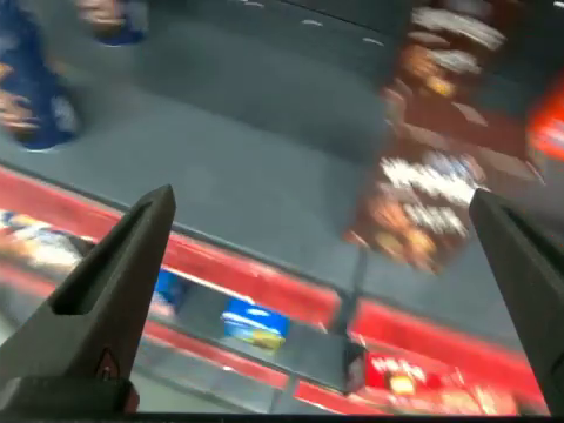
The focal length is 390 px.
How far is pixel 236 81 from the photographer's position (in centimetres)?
43.1

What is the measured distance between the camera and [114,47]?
44.4 cm

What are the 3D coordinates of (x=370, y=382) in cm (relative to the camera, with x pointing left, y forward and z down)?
(-13.2, 56.2, 25.4)

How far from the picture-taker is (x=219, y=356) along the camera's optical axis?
65.9 cm

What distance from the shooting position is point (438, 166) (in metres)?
0.209

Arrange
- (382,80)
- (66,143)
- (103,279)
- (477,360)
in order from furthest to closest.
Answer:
(382,80) → (66,143) → (477,360) → (103,279)

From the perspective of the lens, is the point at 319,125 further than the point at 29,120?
Yes

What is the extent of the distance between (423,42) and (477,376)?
30.4 cm

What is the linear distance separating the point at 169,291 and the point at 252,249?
356 mm

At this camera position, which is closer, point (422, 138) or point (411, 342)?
point (422, 138)

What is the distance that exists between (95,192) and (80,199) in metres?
0.013

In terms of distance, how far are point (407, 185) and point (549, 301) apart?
153 millimetres

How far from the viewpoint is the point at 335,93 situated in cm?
43.4

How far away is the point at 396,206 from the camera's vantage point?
0.250 metres

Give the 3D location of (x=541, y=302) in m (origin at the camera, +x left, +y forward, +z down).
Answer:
(-0.060, 0.085, 0.021)

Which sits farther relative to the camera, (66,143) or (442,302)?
(66,143)

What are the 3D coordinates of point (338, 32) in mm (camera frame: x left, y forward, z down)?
(-67, 442, -209)

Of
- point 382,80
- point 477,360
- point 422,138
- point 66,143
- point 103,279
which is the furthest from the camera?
point 382,80

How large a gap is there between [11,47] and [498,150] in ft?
1.095

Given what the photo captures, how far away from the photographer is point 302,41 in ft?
1.536

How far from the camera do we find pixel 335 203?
0.356 metres

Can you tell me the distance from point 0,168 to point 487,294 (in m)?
0.440

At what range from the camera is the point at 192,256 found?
326 millimetres
